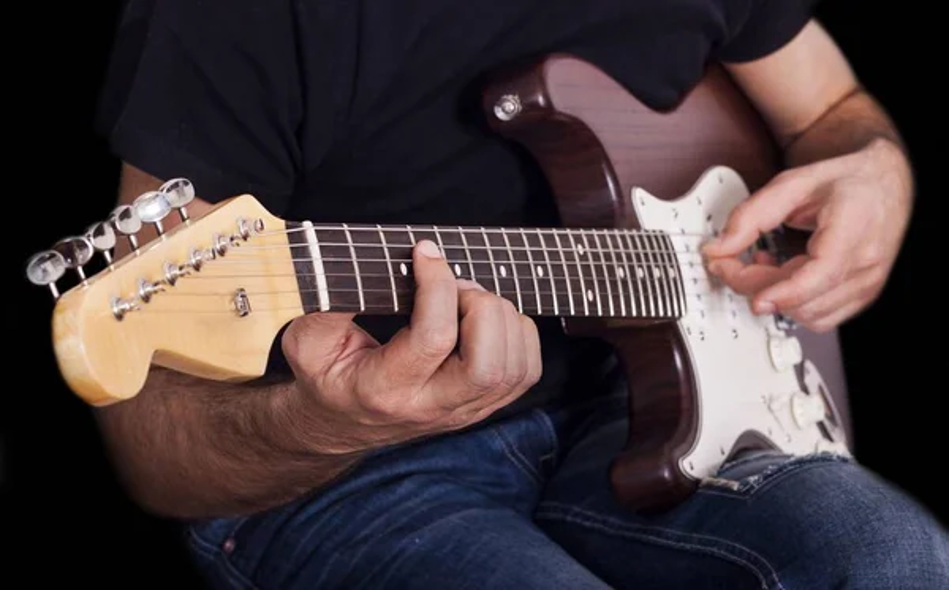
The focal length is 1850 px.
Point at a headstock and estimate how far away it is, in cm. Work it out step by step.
Location: (168, 293)
Endpoints: (54, 325), (291, 261)
Span in the image = √((291 − 54)² + (325 − 261)²) = 245 px
Real span ≈ 18.5 cm
Depth = focal length × real span / span in the image = 1850 × 18.5 / 245 = 139.7 cm
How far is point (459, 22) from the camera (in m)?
1.78
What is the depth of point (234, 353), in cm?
141.6
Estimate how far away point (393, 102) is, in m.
1.76
